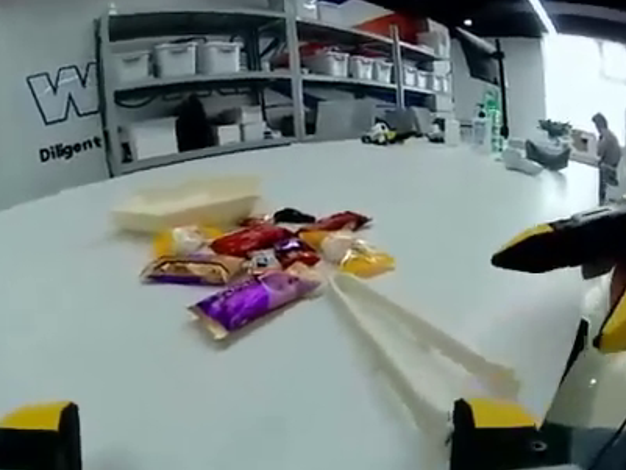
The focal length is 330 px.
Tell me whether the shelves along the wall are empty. No, they hold bins and boxes.
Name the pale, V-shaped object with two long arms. A pair of tongs
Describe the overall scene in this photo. A pile of colorful wrapped snacks lies on a white surface, with a pale open tray behind it and a pair of pale tongs in front. Black and yellow gripper parts show at the edges of the view. In the background are metal shelves holding white bins, and a person stands near a bright window on the right.
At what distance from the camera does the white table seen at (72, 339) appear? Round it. Around 17 centimetres.
